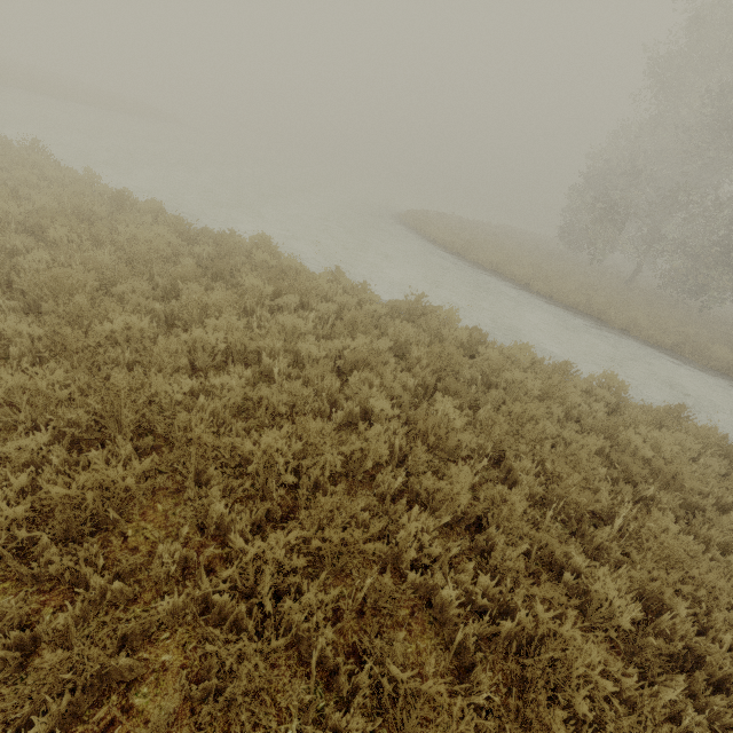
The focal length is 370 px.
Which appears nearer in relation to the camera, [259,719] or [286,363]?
[259,719]

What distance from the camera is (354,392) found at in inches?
201

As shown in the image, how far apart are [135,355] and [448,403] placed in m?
4.10

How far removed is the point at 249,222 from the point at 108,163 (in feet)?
24.6

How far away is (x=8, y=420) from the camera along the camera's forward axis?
3.39 meters

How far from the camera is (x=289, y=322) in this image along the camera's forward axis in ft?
19.1

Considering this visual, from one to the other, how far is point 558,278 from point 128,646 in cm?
2090

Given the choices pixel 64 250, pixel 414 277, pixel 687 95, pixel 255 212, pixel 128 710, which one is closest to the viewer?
pixel 128 710

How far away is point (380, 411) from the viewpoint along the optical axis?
4867 millimetres

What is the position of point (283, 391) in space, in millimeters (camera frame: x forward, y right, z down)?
(4730, -1072, 318)

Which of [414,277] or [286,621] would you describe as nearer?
[286,621]

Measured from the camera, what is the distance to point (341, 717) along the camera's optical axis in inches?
95.0

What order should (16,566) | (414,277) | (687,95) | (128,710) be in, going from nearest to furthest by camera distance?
(128,710), (16,566), (414,277), (687,95)

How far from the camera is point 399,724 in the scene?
93.0 inches

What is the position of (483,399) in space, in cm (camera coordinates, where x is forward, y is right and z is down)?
(622, 199, 55)

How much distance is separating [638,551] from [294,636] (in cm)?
391

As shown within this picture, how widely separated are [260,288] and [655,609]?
22.5 feet

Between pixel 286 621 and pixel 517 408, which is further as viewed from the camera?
pixel 517 408

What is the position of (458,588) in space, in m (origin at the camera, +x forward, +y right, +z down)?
(3.29, 0.83, 1.99)

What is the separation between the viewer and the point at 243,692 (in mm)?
2180
